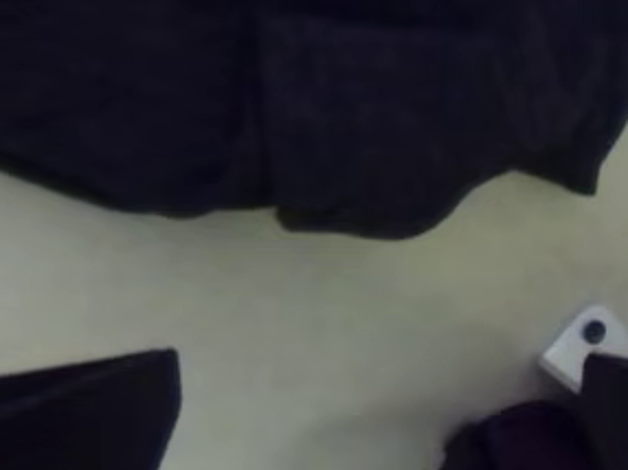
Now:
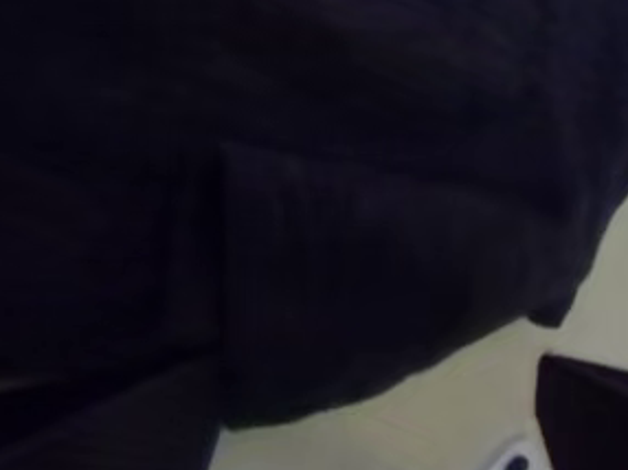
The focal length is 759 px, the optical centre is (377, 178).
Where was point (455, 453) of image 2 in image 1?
[532, 313]
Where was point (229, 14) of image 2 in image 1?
out of view
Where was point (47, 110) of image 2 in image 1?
[159, 46]
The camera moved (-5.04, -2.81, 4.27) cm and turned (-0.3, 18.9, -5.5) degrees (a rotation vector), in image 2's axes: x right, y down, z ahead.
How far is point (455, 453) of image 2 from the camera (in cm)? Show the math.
Match in image 1: (532, 313)
Lens distortion: too large to triangulate
Depth by eye ≈ 17.3 cm
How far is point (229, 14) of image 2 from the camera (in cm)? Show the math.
Match in image 1: out of view, so can't triangulate
Depth by eye ≈ 10.7 cm
